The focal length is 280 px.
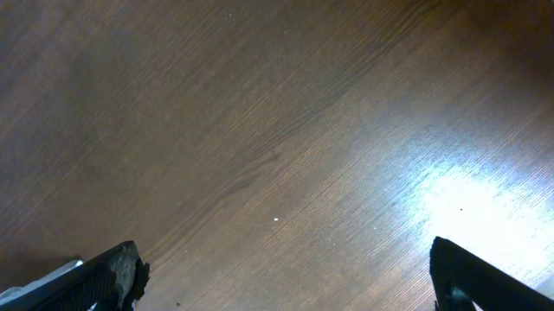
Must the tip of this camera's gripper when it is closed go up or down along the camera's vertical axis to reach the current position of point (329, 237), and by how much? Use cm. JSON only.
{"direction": "down", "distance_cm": 7.6}

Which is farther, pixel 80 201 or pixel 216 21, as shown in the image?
pixel 80 201

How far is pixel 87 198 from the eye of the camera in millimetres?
379

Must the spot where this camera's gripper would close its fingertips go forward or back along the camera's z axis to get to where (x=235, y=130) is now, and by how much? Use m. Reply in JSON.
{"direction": "forward", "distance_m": 0.269}

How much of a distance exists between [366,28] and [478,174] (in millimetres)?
237

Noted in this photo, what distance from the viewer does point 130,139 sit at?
0.369 m

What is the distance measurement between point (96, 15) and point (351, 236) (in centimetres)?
43.7

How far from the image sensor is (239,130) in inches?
14.31

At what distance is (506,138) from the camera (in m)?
0.354

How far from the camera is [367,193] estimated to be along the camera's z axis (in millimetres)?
367

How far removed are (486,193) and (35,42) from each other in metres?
0.615

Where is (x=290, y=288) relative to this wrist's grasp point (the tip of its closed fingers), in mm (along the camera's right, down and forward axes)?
(22, 150, 291)

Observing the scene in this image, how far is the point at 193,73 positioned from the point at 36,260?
343 millimetres

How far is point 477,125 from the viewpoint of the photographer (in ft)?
1.159

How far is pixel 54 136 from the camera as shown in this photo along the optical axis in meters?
0.371

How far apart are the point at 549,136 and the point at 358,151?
239mm

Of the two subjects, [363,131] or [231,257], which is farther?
[231,257]

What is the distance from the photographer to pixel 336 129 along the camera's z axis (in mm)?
359

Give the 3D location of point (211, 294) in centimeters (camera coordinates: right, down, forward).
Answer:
(-8.8, 19.6, 39.1)

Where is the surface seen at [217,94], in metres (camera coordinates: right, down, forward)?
(-0.073, -0.077, 0.359)

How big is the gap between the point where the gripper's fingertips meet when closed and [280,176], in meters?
0.274

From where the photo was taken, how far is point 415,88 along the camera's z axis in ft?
1.149

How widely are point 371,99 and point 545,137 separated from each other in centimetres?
22.6

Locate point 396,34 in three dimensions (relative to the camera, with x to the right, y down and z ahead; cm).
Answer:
(15.1, -14.8, 34.4)
